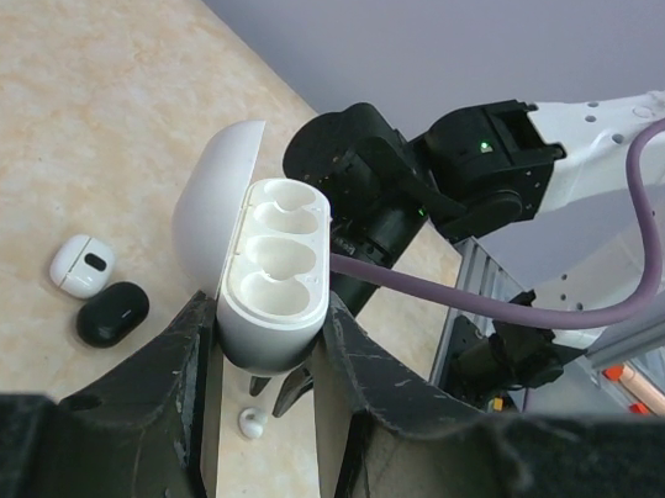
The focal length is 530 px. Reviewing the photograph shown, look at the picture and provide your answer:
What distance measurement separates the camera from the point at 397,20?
2.663 feet

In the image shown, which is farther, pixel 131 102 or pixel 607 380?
pixel 607 380

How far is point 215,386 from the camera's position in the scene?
111 mm

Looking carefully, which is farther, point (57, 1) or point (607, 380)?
point (607, 380)

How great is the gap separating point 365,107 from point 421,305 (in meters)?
0.437

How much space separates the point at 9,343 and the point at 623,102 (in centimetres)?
46.1

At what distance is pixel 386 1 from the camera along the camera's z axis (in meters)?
0.804

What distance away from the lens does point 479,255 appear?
937 millimetres

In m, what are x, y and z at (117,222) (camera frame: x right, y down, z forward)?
(-0.201, -0.025, 0.477)

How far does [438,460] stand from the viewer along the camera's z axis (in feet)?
0.153

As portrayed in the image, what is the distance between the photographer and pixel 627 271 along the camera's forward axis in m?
0.521

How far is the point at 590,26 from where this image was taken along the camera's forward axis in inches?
29.23

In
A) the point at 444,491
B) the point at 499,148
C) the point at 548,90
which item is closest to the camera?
the point at 444,491

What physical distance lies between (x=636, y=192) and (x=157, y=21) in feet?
2.032

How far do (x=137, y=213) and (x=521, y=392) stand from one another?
56.9 centimetres

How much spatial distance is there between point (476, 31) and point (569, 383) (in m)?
0.553

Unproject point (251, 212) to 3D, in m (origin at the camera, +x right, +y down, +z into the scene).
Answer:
(-0.020, -0.009, 0.129)

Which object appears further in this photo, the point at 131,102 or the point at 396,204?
the point at 131,102

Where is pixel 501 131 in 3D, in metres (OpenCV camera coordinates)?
(0.110, -0.078, 0.364)

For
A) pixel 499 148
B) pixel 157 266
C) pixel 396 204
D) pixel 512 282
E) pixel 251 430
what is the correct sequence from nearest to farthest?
pixel 499 148
pixel 396 204
pixel 251 430
pixel 157 266
pixel 512 282

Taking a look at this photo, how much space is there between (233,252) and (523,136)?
0.303 metres

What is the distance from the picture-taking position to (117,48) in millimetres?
618

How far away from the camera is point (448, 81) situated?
2.730 ft
